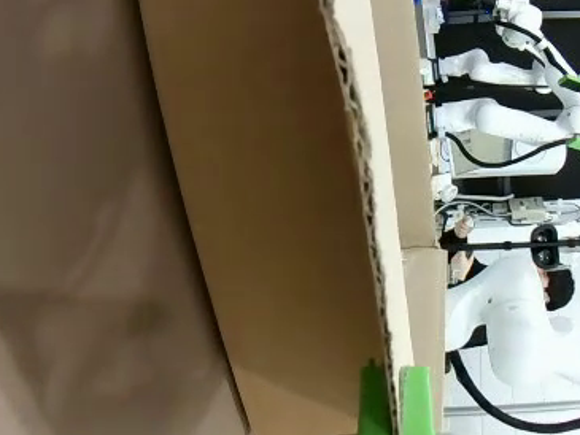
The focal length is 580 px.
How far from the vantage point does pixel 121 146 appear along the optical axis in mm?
221

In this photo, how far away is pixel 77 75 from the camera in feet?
0.638

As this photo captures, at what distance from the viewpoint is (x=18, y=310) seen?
164 mm

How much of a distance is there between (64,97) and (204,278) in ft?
0.382

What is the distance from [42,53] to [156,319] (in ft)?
0.384

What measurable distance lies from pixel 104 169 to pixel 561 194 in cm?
529.0

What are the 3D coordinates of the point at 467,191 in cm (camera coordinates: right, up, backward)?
(161.3, 24.9, -507.1)

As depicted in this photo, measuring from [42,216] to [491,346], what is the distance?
2.953 feet

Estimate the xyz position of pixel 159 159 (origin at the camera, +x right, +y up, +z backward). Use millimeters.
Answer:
(-57, 25, -245)

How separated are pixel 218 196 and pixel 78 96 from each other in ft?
0.221

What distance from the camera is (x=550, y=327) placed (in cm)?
92.8

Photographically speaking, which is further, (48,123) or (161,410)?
(161,410)

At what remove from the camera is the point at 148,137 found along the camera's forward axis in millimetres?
238

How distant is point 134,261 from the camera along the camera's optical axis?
0.225 metres

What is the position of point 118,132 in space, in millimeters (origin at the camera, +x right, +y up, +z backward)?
(-68, 33, -219)

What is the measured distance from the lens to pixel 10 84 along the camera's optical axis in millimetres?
163

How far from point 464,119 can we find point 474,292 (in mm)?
1200

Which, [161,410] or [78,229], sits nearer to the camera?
[78,229]

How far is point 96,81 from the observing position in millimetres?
205

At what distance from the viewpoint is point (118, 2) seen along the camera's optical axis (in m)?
0.214
